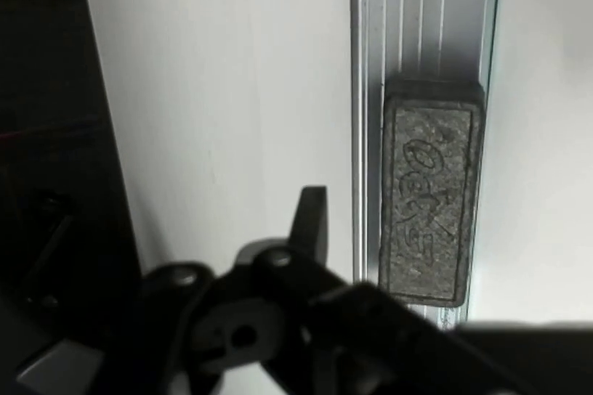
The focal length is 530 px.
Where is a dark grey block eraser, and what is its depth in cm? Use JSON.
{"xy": [434, 109], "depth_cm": 25.5}
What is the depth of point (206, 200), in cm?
73.5
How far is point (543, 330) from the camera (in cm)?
9.6
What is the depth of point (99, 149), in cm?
118.2
